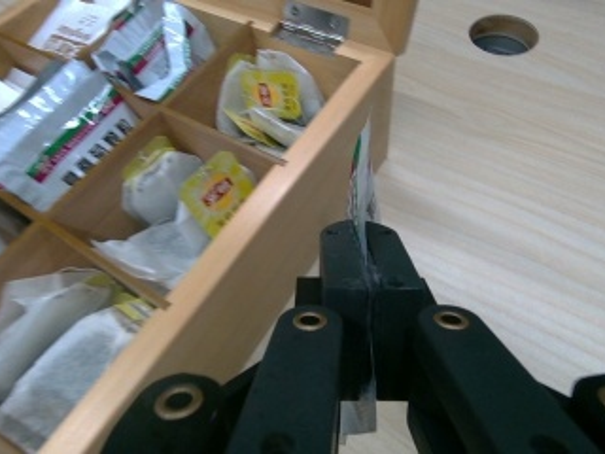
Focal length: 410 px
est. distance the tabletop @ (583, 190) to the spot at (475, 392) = 22.5 centimetres.
